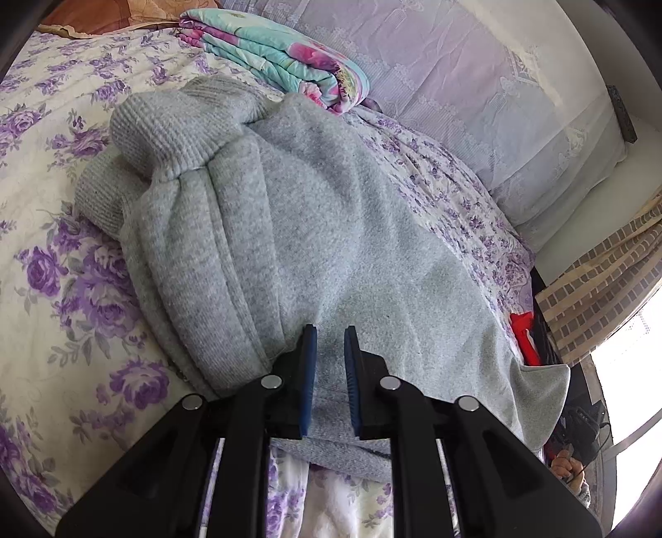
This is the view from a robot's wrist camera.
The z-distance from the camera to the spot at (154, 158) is 2.7 in.
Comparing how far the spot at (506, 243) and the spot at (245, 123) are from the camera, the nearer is the spot at (245, 123).
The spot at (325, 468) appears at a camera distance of 3.9 in.
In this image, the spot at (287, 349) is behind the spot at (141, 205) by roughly 1.4 in.
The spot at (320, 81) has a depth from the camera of 14.5 in.
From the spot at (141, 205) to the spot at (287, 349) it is 3.1 in.
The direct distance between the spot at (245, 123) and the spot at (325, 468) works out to 6.6 in.
